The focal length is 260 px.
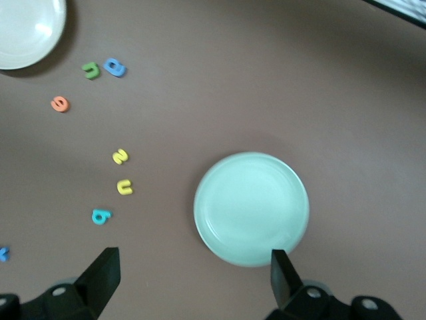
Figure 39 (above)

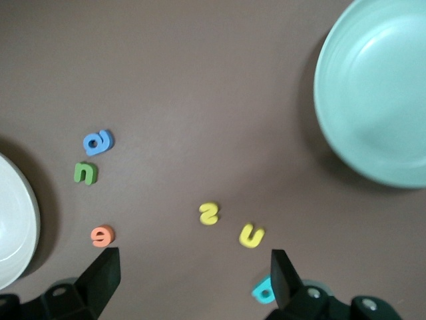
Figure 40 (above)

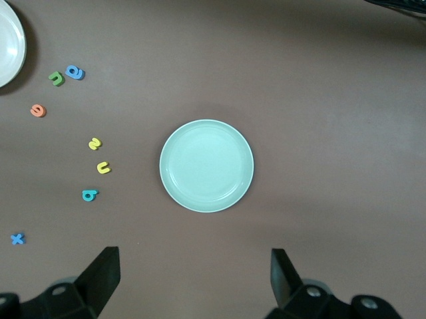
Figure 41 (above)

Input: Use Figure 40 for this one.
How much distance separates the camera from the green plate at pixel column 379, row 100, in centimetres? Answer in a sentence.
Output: From the lens, the green plate at pixel column 379, row 100 is about 26.4cm away.
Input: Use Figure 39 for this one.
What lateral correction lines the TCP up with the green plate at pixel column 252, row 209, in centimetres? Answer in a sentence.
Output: The left/right displacement of the green plate at pixel column 252, row 209 relative to the tool tip is 8.2cm to the right.
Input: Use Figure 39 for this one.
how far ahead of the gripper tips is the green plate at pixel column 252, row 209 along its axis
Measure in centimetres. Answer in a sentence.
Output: The gripper's remaining advance to be level with the green plate at pixel column 252, row 209 is 29.6cm.
